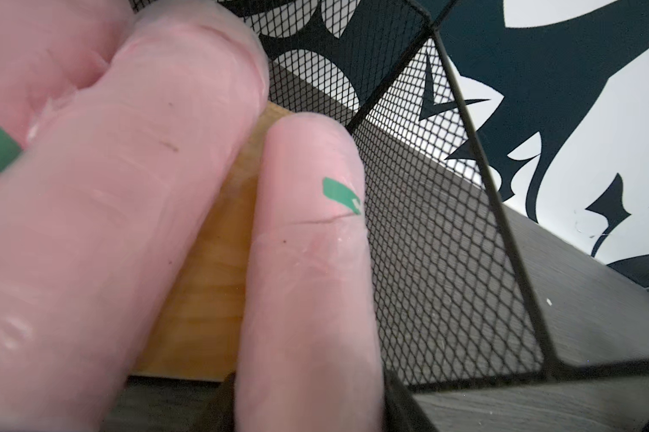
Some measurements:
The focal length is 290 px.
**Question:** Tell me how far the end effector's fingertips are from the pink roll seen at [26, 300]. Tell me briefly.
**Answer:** The gap is 77 millimetres.

